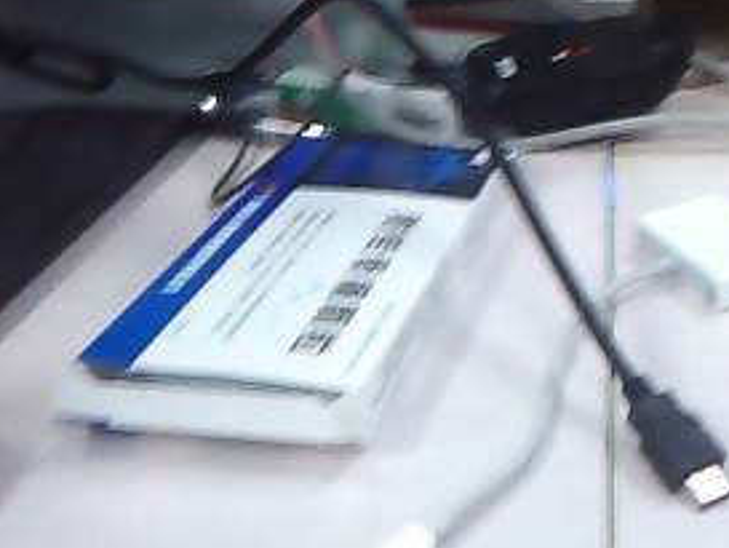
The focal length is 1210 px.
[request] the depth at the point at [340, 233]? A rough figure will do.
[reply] 47 cm
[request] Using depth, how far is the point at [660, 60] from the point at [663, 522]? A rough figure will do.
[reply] 30 cm
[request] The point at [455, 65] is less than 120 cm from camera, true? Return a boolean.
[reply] true
